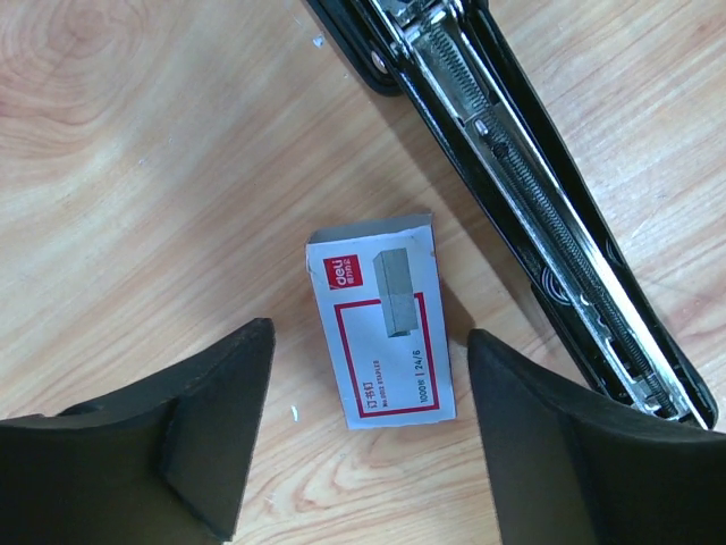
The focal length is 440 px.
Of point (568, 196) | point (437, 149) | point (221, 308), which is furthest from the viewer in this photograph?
point (221, 308)

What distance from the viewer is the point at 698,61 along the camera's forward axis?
0.391 ft

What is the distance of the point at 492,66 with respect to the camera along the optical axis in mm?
100

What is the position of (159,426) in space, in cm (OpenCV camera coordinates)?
(-3.4, 2.4, 7.1)

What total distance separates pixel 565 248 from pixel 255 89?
9.6 centimetres

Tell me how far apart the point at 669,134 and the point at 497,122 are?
60 millimetres

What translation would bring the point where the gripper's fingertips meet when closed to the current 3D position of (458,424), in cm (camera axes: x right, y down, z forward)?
(3.4, 3.7, 1.6)

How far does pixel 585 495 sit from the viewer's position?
6.3cm

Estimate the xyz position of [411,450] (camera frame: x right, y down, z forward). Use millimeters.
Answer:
(16, 67, 171)

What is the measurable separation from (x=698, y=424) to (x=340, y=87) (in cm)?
14.4

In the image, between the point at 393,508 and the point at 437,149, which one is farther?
the point at 393,508

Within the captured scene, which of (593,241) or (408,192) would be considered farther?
(408,192)

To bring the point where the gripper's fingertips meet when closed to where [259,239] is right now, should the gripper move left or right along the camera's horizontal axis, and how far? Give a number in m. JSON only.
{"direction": "left", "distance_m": 0.035}

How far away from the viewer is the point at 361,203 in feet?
0.451

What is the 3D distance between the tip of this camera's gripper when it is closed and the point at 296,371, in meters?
0.032

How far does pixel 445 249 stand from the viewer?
142mm

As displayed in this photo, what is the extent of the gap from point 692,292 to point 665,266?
0.55 inches

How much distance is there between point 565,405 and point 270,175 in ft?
0.334

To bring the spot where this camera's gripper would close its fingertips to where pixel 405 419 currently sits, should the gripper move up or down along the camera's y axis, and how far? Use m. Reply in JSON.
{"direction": "down", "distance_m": 0.029}

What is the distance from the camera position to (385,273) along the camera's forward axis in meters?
0.128

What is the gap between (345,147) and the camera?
0.132m

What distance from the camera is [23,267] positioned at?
151mm

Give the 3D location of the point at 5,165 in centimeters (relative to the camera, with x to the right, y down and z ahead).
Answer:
(-11.5, -3.5, 13.8)

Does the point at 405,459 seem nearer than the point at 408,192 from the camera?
No

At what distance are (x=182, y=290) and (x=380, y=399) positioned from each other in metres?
0.077

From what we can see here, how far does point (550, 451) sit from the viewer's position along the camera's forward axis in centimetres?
7.6

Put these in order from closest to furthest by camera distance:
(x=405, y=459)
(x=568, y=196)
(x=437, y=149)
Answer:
(x=568, y=196)
(x=437, y=149)
(x=405, y=459)
